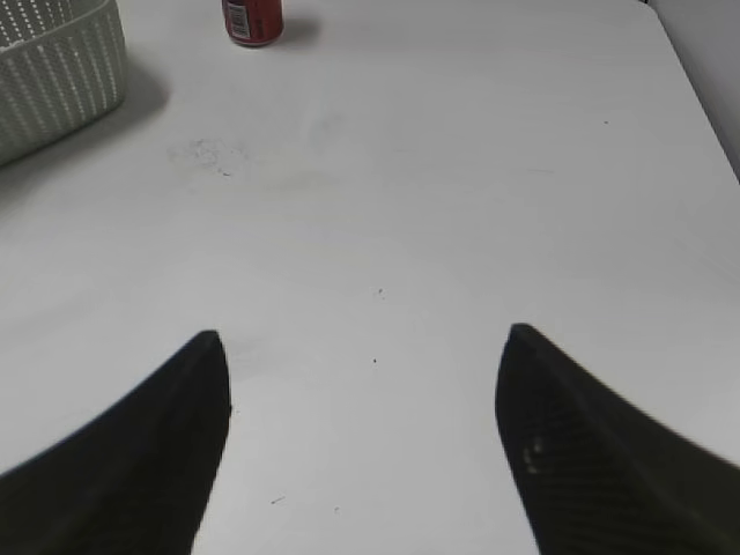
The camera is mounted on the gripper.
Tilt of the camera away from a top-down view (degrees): 36
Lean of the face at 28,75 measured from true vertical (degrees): 7
